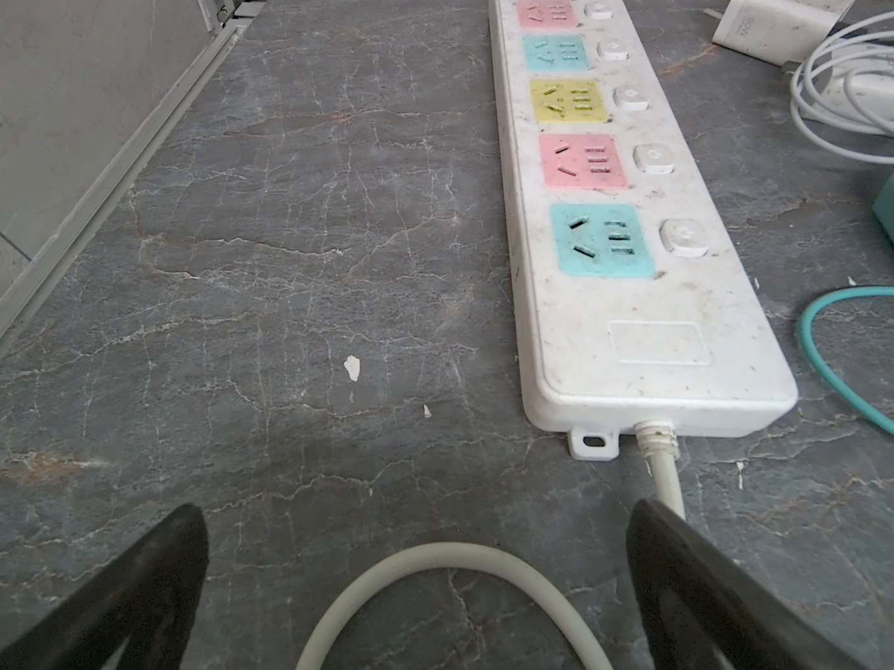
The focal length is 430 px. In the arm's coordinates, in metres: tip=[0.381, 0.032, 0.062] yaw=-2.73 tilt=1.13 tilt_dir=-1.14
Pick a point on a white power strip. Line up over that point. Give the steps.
White power strip: pixel (634, 297)
Going straight down, the gripper lands at: (422, 570)
Error right in the image ~ 0.079 m
Error up in the image ~ 0.074 m
Image right, in the arm's axes = (cos(yaw), sin(yaw)) = (cos(-2.73), sin(-2.73)) = (-0.916, -0.400)
Image up, in the arm's axes = (-sin(yaw), cos(yaw)) = (0.400, -0.916)
Move = error right * image right + error up * image up = 0.079 * (-0.916, -0.400) + 0.074 * (0.400, -0.916) = (-0.043, -0.099) m
New position = tip + move = (0.381, 0.032) + (-0.043, -0.099) = (0.338, -0.067) m
Length of the move = sqrt((-0.043)**2 + (-0.099)**2) = 0.108 m
Lined up before moving (within 0.02 m)? 0.108 >= 0.02, so no
